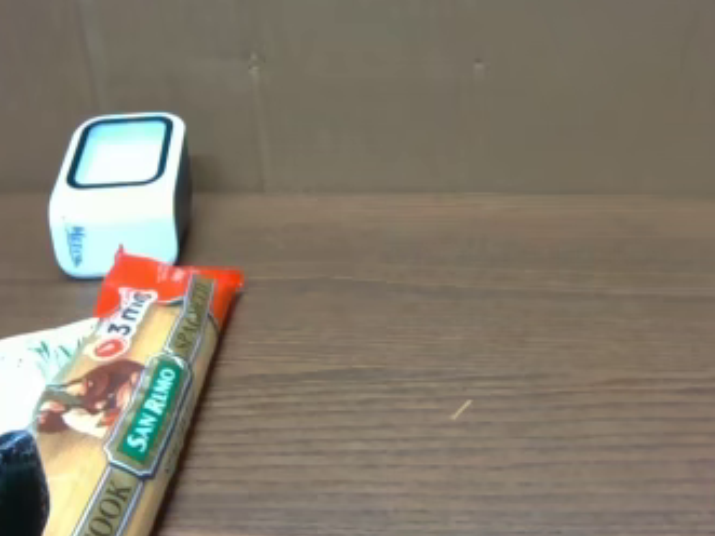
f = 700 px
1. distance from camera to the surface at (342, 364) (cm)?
Around 42.7 centimetres.
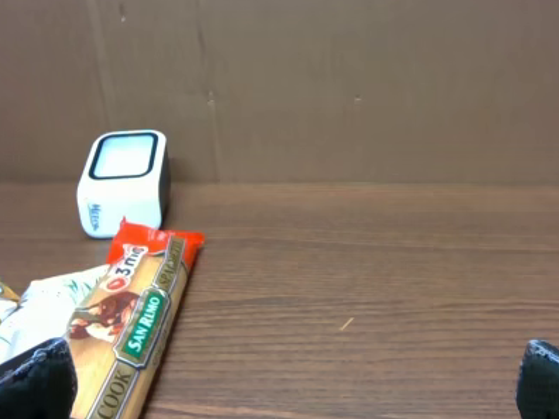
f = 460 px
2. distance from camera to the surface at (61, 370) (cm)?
Around 9.3 centimetres.
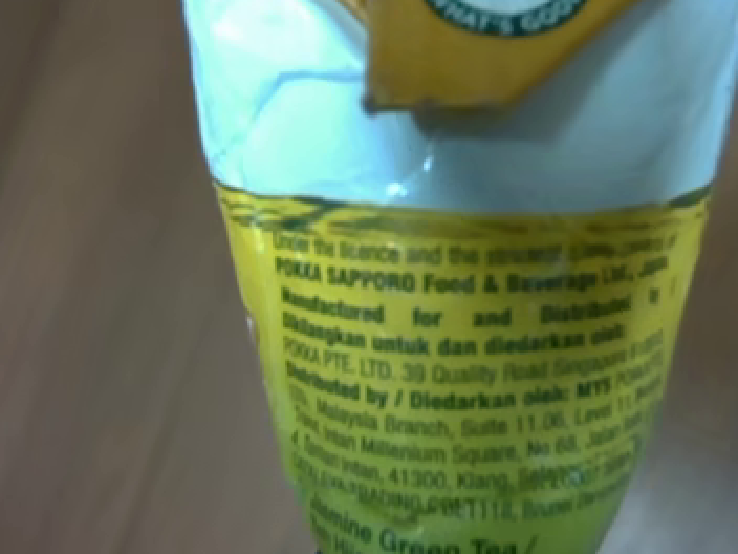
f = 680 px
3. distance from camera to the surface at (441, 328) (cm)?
Around 6.1 centimetres.
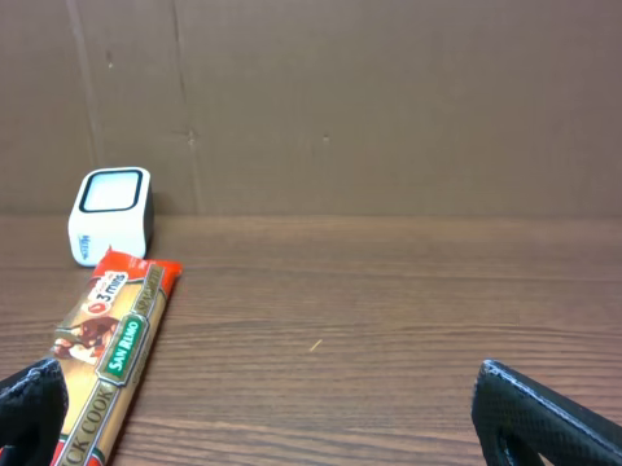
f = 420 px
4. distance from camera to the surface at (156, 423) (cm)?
Around 30.0 centimetres.
